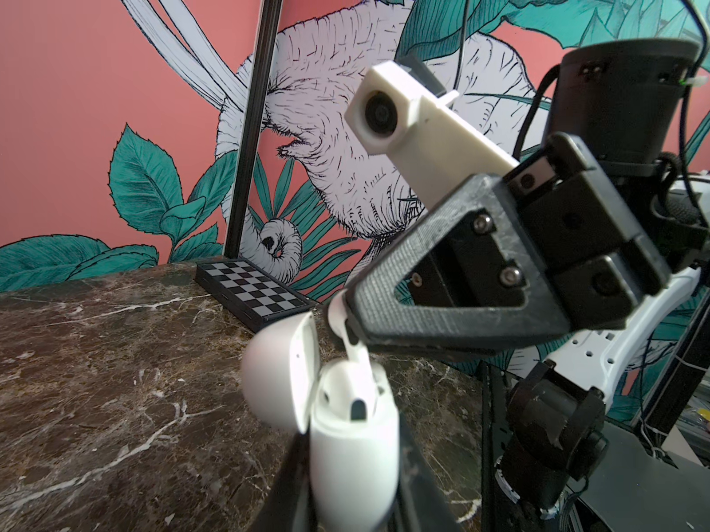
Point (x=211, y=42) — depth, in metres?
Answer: 0.648 metres
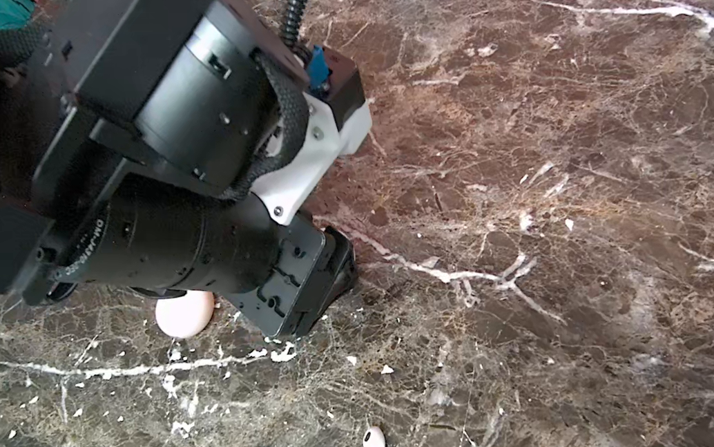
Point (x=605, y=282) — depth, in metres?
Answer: 0.302 metres
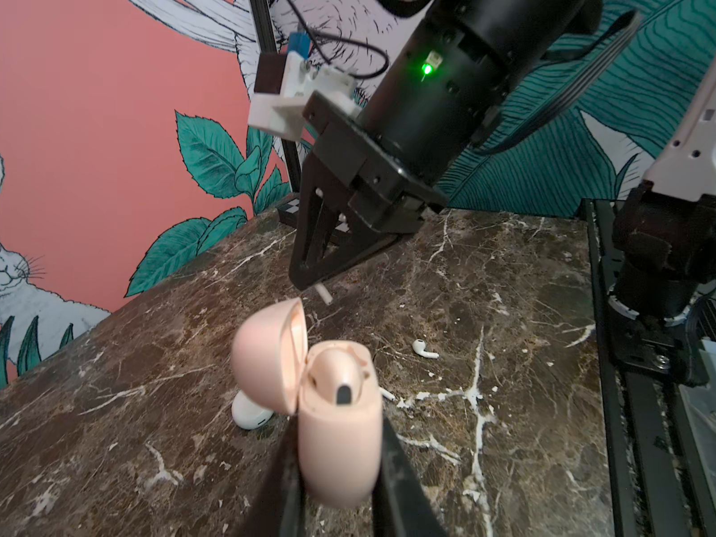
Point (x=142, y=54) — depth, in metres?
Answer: 0.531 metres
